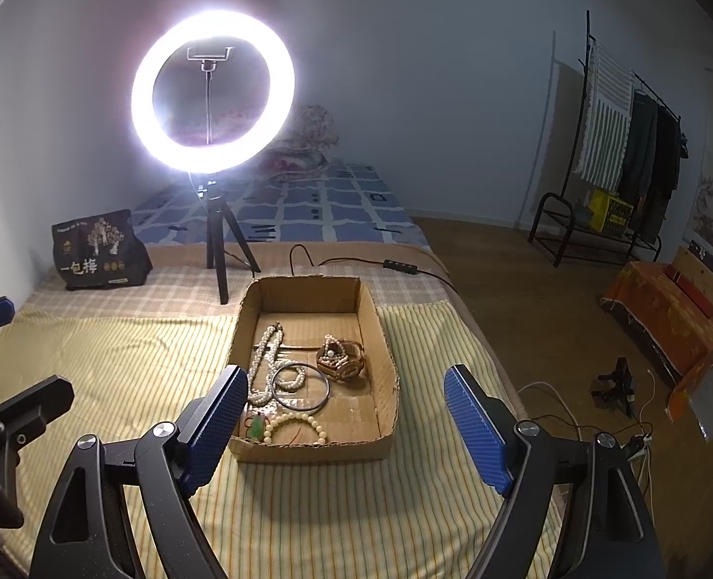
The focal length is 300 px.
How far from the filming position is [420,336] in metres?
0.439

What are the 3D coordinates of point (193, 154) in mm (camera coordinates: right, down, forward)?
(-250, -210, 378)

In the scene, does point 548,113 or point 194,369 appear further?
point 548,113

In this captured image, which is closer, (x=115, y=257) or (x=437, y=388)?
(x=437, y=388)

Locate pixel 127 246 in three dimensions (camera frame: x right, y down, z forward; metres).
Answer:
(-0.435, -0.083, 0.442)

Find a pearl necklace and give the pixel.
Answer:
(265,354)

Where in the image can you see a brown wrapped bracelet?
(345, 359)

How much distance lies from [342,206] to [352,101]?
885mm

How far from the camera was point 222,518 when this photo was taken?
0.659 feet

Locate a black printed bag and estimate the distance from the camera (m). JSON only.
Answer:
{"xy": [100, 252], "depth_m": 0.428}

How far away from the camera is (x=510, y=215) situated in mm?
1906

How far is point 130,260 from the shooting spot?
1.481 ft

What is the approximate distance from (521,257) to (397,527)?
1.658 meters

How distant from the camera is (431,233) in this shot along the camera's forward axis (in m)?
1.654

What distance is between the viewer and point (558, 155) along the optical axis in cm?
162.5

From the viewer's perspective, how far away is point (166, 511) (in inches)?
1.61

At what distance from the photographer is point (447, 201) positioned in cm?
182.3

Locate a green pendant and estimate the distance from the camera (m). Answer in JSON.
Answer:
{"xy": [255, 427], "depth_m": 0.284}

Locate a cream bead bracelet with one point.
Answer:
(299, 418)

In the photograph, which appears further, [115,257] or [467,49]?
[467,49]

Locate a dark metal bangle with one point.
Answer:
[321,395]

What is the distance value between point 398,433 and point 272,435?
5.49 inches

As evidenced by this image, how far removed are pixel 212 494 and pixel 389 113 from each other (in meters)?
1.763
